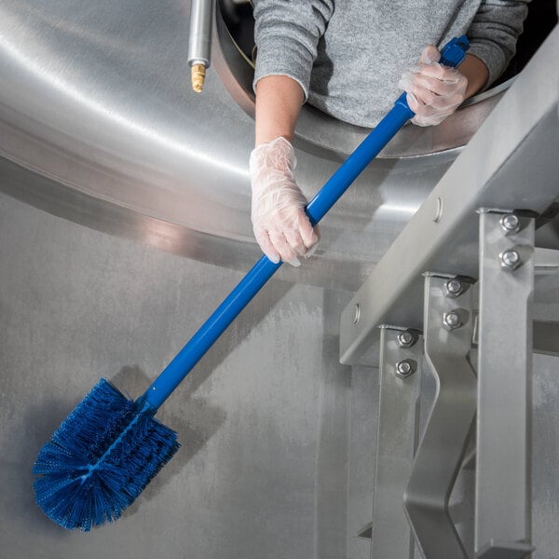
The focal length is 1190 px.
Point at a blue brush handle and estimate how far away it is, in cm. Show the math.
Pixel: (271, 267)
Opposite edges: (148, 402), (464, 35)
Apparent size = √((464 − 148)² + (402 − 35)²) = 484 px
Real size ≈ 59.7 cm
Distance = focal length × real size ÷ apparent size = 1190 × 59.7 ÷ 484 = 146.8 cm
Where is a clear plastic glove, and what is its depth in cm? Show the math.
Pixel: (279, 204)
Opposite edges: (267, 143), (291, 264)
Apparent size = √((291 − 267)² + (264 − 143)²) = 123 px
Real size ≈ 14.5 cm
Distance = focal length × real size ÷ apparent size = 1190 × 14.5 ÷ 123 = 140.3 cm
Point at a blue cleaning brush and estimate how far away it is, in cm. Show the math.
Pixel: (129, 428)
Opposite edges: (51, 517), (465, 40)
Apparent size = √((465 − 51)² + (517 − 40)²) = 632 px
Real size ≈ 76.3 cm
Distance = focal length × real size ÷ apparent size = 1190 × 76.3 ÷ 632 = 143.7 cm
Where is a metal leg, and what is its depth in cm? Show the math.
Pixel: (395, 441)
Opposite edges: (388, 556), (401, 329)
Apparent size = √((401 − 388)² + (556 − 329)²) = 227 px
Real size ≈ 28.2 cm
Distance = focal length × real size ÷ apparent size = 1190 × 28.2 ÷ 227 = 147.8 cm
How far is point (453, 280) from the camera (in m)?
1.371
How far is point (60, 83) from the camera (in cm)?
152.9
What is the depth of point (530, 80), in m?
1.119
